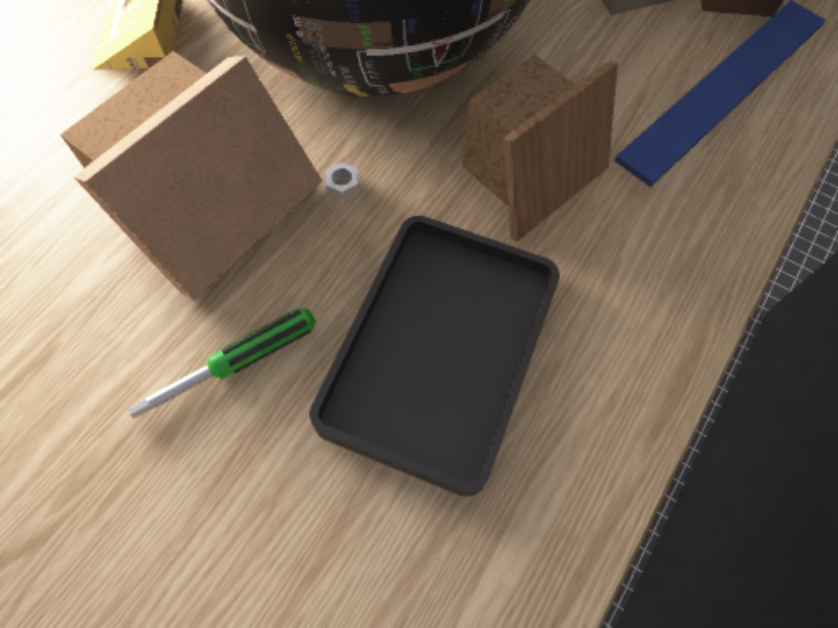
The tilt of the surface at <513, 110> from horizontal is 0 deg.
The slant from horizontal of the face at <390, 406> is 0 deg.
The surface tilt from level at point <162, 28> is 90 deg.
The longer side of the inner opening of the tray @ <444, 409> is 0.128 m.
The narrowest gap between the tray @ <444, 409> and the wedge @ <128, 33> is 0.208 m.
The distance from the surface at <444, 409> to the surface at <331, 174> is 0.159 m.
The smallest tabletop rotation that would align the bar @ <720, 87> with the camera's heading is 44 deg.
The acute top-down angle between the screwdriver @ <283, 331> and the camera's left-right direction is 32 deg.
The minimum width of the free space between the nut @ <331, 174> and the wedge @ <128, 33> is 0.146 m.
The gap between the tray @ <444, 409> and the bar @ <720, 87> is 0.093 m.
